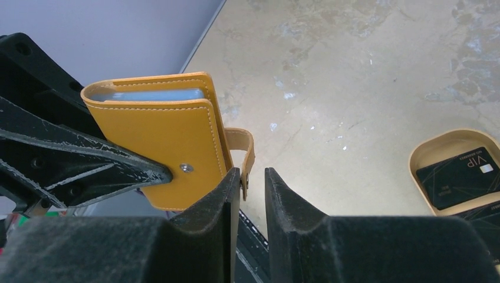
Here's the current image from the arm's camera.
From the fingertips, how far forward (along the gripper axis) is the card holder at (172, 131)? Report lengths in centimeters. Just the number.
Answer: 1.5
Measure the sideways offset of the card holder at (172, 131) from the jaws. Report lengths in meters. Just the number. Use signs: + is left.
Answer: 0.045
